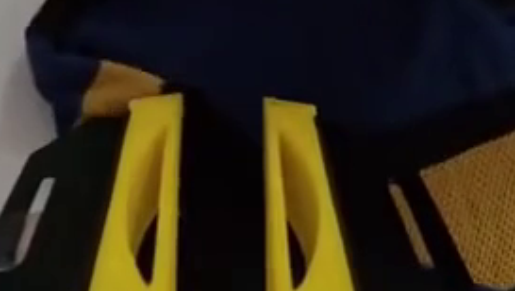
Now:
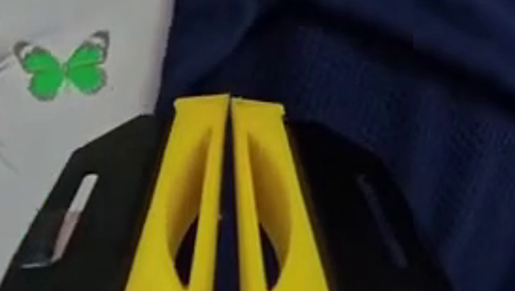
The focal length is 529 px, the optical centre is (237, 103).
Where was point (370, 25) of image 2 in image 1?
out of view
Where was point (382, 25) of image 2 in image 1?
out of view
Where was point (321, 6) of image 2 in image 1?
out of view
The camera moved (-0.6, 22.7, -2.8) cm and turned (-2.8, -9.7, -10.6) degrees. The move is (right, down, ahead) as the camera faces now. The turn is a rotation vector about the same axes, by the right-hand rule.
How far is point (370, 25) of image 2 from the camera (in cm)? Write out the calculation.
Same point in image 1: out of view, so can't triangulate
Estimated depth ≈ 20.9 cm
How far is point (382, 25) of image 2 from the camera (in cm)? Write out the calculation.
Same point in image 1: out of view, so can't triangulate
Estimated depth ≈ 20.9 cm
